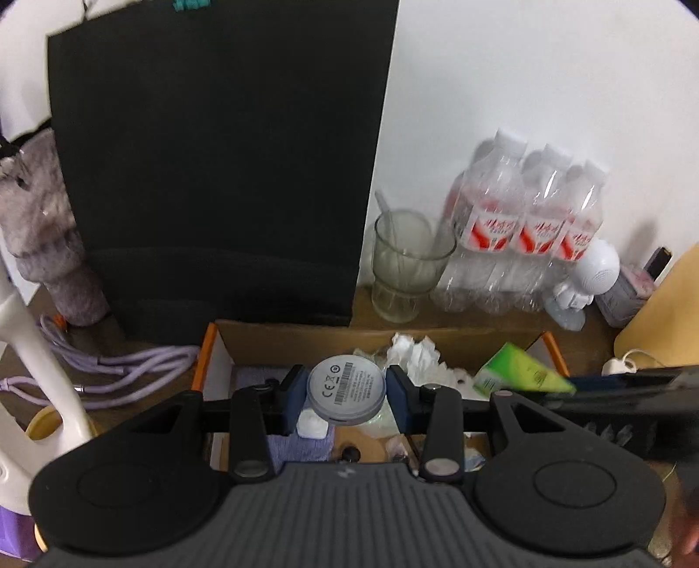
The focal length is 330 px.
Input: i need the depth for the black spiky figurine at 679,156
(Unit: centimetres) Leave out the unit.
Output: Black spiky figurine not visible
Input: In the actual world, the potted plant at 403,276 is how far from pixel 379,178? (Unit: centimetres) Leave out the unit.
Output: Potted plant not found
Input: For this image, determine the depth of pixel 205,370. (Unit: centimetres) Leave out the unit.
Output: 23.3
Input: Looking at this photo, what's the depth of the tall black paper bag at 219,153? (Unit: centimetres) Leave out the unit.
Output: 18.6
Input: How much greater is the camera distance to the white astronaut figurine at 586,280 than to pixel 275,149? (Unit: centimetres) Leave out the unit.
Output: 16.4
